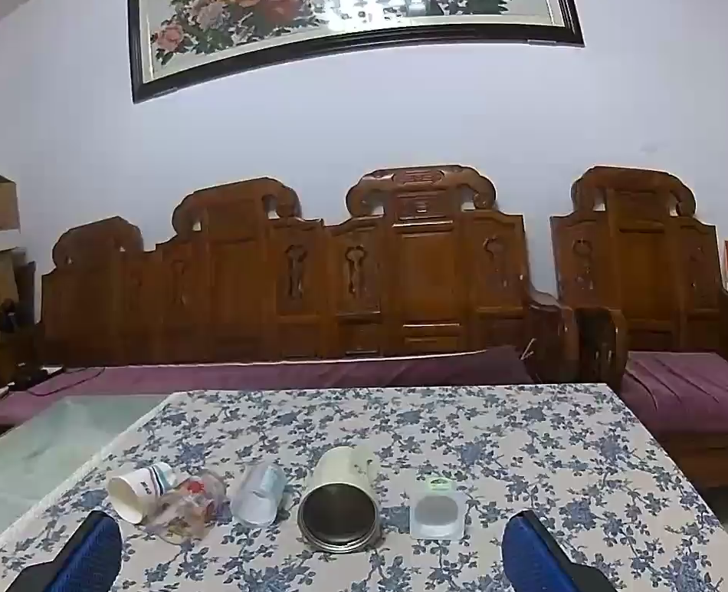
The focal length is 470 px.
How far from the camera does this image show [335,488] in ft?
1.602

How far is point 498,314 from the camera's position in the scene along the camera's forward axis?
1571 mm

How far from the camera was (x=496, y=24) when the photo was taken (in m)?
1.512

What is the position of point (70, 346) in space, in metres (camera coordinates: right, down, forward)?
(-1.331, 0.182, 1.856)

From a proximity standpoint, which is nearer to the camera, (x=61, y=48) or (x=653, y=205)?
(x=653, y=205)

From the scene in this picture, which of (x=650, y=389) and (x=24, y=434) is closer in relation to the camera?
(x=24, y=434)

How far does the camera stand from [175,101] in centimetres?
174.4

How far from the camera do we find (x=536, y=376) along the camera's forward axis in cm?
127.6

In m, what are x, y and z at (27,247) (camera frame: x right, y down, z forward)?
(-1.674, -0.329, 1.958)

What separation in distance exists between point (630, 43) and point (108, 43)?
2190mm

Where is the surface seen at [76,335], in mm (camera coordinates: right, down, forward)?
(-1293, 133, 1852)

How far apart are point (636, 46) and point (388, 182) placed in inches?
46.46

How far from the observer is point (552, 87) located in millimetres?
1528

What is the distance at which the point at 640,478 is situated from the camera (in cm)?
55.2

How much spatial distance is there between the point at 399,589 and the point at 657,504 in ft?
1.194

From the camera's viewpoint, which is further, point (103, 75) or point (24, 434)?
point (103, 75)

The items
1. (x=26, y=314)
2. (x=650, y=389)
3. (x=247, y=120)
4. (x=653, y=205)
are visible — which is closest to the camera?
(x=650, y=389)

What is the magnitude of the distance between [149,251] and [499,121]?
1445mm

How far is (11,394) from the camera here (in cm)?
145.1

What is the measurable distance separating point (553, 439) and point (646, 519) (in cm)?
24.5

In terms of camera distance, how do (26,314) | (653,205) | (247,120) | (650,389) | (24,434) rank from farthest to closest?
(26,314)
(247,120)
(653,205)
(650,389)
(24,434)

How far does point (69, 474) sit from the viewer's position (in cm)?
66.2

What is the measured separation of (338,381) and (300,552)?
897 mm
